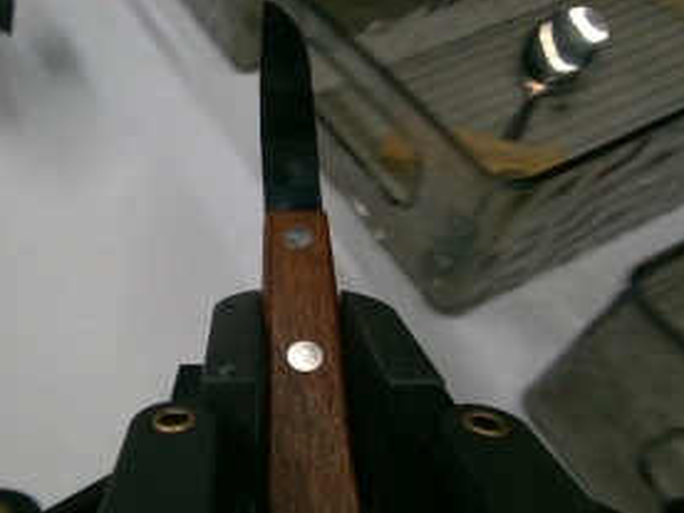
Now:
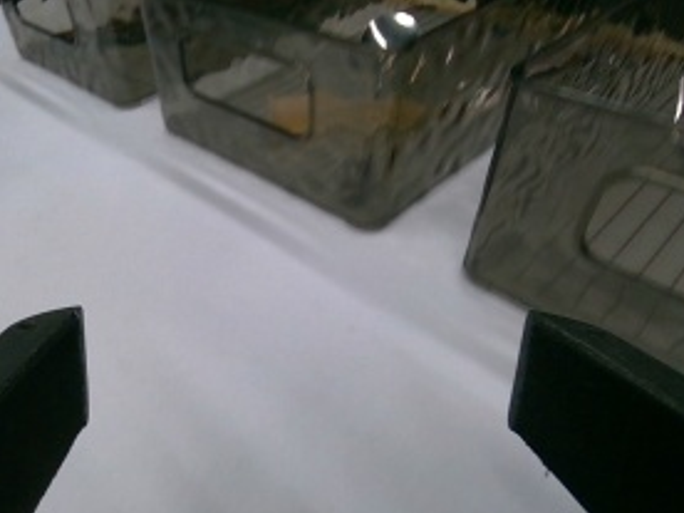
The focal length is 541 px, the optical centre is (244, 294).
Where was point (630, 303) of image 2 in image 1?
out of view
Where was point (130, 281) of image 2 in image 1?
[199, 303]
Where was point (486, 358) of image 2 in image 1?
hidden
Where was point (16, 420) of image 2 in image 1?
on the gripper
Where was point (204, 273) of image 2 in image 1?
hidden
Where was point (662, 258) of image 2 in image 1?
out of view
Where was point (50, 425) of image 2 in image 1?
on the gripper
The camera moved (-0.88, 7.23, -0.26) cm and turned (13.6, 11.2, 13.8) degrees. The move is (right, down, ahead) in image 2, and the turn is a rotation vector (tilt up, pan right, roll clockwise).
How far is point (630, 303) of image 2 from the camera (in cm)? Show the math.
Same point in image 1: out of view, so can't triangulate
Depth ≈ 16.0 cm
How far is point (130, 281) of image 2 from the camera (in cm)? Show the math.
Same point in image 1: (199, 303)
Lens distortion: small
Corrected for the turn = (199, 303) rotated by (-13.6, -11.2, -13.8) degrees = (106, 461)
Parallax in y = 461 - 281 = 180 px
Pixels from centre = 461 - 294 = 167 px
Depth = (focal length × move down - pixels from centre × move ahead) / parallax = (541 × 7.23 - 167 × (-0.26)) / 180 = (3911.43 - (-43.42)) / 180 = 3954.85 / 180 = 22.0 cm
